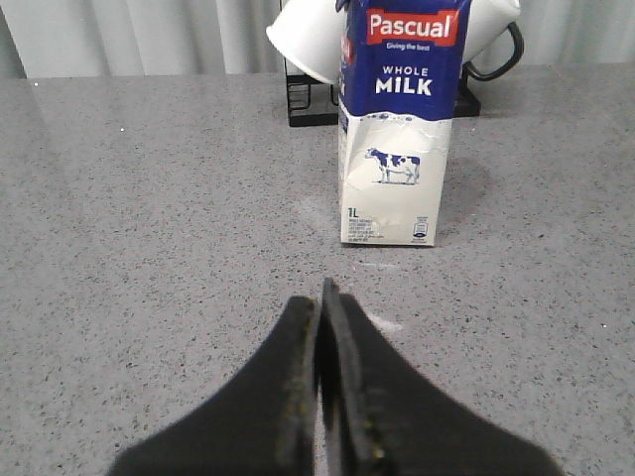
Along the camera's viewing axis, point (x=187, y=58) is 28.4 in out.
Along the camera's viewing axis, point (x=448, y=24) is 11.1 in out.
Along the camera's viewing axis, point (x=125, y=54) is 28.0 in out.
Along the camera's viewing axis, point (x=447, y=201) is 17.1 in out.
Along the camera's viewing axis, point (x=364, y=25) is 11.3 in out.
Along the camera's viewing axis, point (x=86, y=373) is 11.8 in out.
